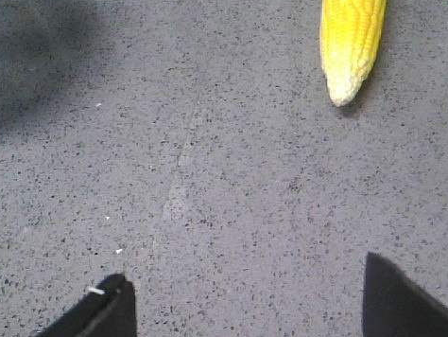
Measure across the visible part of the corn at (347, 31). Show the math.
Real size ≈ 4.4 cm
Edges: (320, 29), (380, 35)
Size in the image = √((380 - 320)² + (35 - 29)²) = 60 px
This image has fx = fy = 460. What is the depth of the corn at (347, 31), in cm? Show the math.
Distance = focal length · real size / size in the image = 460 · 4.4 / 60 = 33.7 cm
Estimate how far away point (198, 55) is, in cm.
39.5
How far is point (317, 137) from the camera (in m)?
0.335
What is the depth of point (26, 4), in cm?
46.0
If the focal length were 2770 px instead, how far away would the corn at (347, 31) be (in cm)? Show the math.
Distance = focal length · real size / size in the image = 2770 · 4.4 / 60 = 203.1 cm
